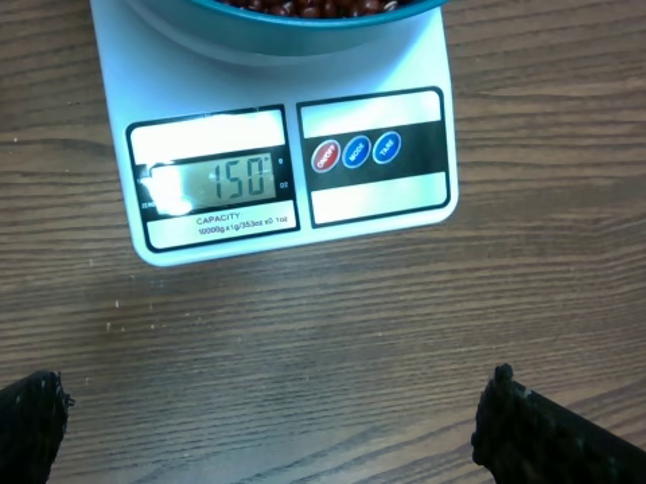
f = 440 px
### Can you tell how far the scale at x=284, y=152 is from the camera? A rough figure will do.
About 19 centimetres.

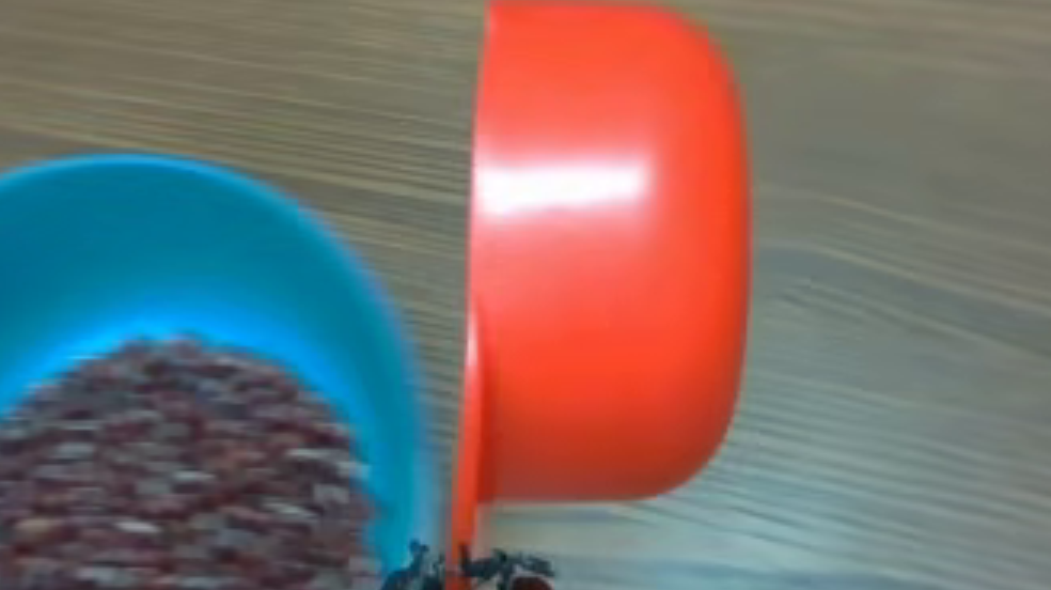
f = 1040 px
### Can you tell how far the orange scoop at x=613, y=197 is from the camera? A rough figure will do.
About 10 centimetres.

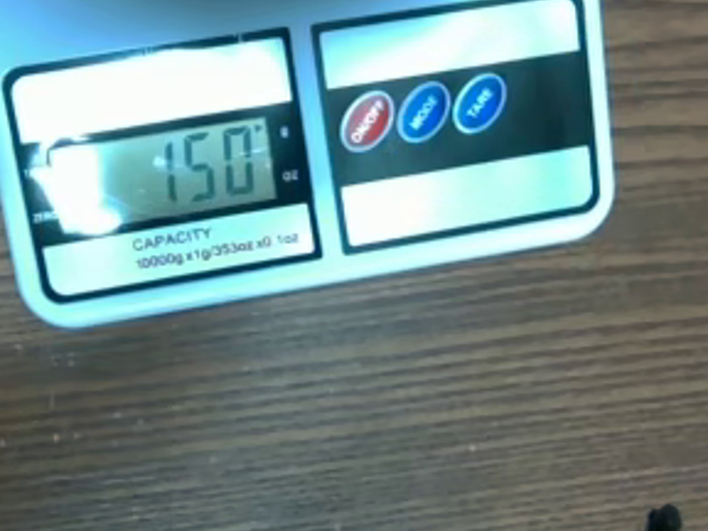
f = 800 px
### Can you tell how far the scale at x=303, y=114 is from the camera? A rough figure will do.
About 19 centimetres.

